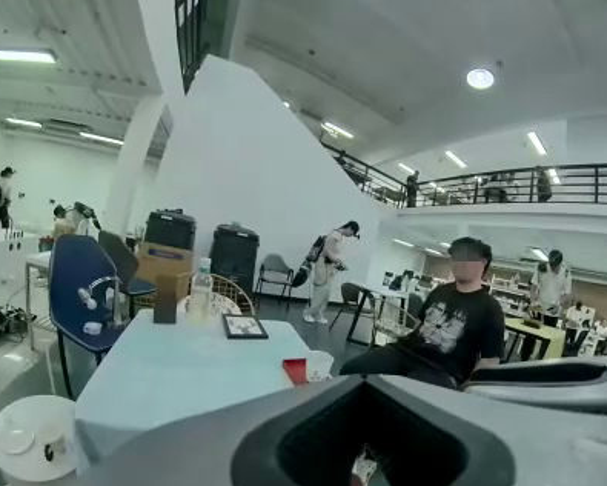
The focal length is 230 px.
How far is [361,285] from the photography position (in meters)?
2.686

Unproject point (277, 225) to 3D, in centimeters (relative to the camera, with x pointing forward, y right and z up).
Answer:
(369.7, -41.1, 27.7)

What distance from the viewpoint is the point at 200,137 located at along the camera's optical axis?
3230 millimetres

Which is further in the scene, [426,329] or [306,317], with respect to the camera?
[306,317]

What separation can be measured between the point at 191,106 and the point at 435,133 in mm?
4974

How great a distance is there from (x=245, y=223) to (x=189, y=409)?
323.5 centimetres

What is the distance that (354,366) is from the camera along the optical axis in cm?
104.3

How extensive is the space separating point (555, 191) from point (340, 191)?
410.7 centimetres

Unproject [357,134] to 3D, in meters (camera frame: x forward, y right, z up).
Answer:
(6.654, 1.527, 3.350)

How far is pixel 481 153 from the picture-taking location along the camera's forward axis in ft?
14.453

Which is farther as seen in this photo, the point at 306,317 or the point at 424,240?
the point at 424,240

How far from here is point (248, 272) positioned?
2.965m

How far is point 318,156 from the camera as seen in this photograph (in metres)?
3.912

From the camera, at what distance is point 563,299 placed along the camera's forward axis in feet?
5.196

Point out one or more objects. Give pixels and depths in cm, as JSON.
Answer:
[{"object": "cup", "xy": [320, 368], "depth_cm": 55.3}]

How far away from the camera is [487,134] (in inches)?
142.02

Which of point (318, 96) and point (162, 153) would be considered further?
point (318, 96)

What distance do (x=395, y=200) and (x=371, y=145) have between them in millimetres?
2064
